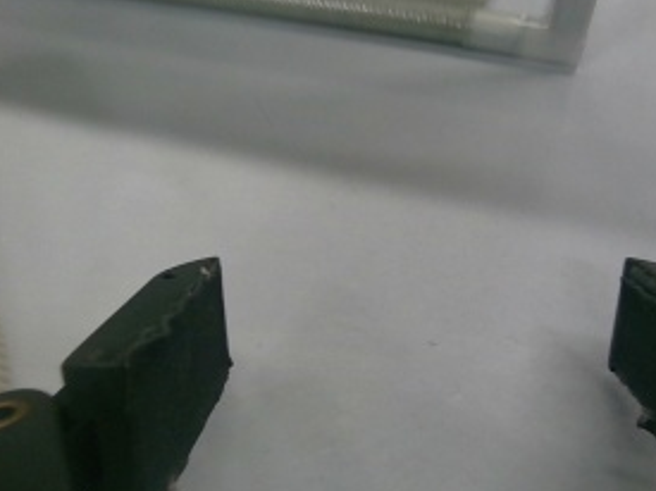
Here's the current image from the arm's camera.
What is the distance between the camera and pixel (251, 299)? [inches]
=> approximately 5.0 inches
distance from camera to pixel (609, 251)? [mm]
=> approximately 121 millimetres
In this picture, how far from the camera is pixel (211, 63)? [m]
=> approximately 0.175 metres
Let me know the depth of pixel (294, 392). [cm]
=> approximately 11.2 centimetres
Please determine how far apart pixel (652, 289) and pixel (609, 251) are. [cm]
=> approximately 4.8 centimetres
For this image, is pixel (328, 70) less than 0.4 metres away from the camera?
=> yes
